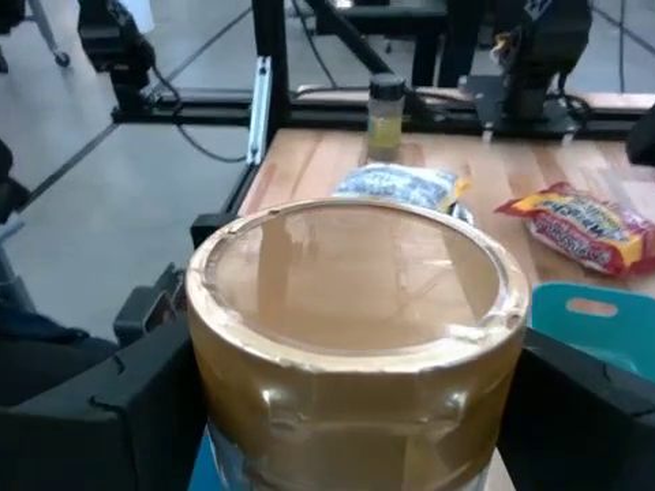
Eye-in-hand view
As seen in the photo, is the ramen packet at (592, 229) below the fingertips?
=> no
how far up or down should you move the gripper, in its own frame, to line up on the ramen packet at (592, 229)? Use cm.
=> 7.0 down
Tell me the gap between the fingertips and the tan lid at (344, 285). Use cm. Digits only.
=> 2.1
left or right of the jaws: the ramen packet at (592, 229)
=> right
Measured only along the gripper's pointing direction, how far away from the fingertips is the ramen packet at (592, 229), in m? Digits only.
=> 0.285
